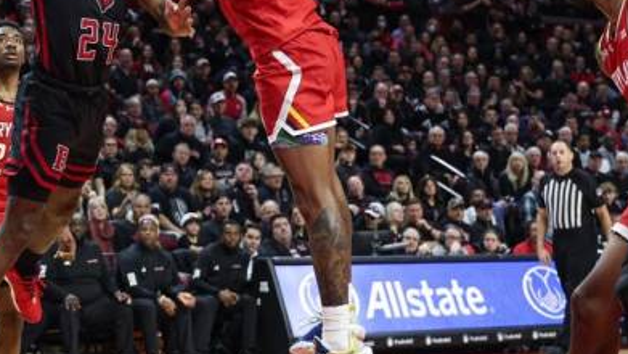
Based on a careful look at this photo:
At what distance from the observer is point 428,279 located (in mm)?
13516

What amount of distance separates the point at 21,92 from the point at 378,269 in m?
7.80

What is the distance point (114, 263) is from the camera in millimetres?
12416

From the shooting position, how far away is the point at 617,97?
22048mm

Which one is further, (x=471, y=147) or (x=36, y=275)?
(x=471, y=147)

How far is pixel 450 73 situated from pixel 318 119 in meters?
15.7

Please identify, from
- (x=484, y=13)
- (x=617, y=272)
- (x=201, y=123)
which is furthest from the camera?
(x=484, y=13)

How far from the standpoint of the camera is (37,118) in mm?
5420

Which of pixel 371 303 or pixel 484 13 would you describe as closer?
pixel 371 303

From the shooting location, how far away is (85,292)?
1203 cm

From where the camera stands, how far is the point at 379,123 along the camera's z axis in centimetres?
1791

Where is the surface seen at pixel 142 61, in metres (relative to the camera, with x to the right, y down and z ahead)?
(-2.27, -1.52, 17.36)

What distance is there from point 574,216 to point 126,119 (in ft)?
20.1

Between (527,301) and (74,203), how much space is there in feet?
30.9

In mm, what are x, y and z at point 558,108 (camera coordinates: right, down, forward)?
(3791, -1071, 20954)

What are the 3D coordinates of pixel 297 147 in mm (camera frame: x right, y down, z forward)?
(-64, -118, 5236)

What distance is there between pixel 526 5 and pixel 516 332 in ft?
41.9

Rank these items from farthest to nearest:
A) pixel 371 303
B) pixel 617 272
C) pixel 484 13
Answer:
pixel 484 13 > pixel 371 303 > pixel 617 272

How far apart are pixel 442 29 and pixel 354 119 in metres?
6.46

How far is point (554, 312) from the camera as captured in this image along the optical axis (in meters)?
14.6

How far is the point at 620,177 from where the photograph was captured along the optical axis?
58.5ft

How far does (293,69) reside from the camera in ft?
17.3

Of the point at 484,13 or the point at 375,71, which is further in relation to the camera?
the point at 484,13
